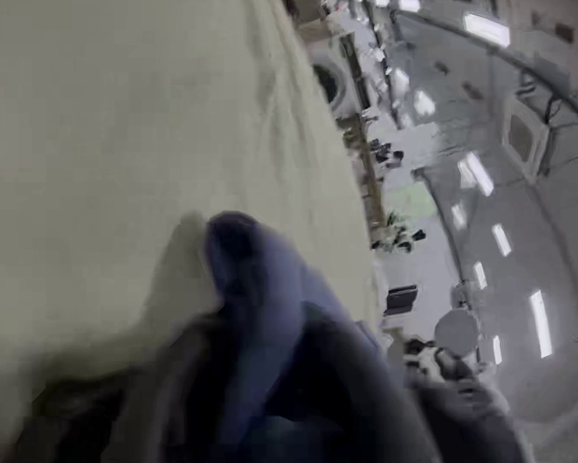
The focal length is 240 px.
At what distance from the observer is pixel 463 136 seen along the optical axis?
5897mm

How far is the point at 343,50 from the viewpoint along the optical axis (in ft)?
3.980

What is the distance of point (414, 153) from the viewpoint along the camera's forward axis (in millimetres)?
6569

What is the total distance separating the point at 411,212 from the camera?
207.04 inches

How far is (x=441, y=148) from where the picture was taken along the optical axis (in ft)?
20.778

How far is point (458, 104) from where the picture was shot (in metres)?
5.965

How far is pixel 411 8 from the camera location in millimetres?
4244

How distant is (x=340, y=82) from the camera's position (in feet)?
4.592

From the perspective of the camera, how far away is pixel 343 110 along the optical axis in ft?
5.211
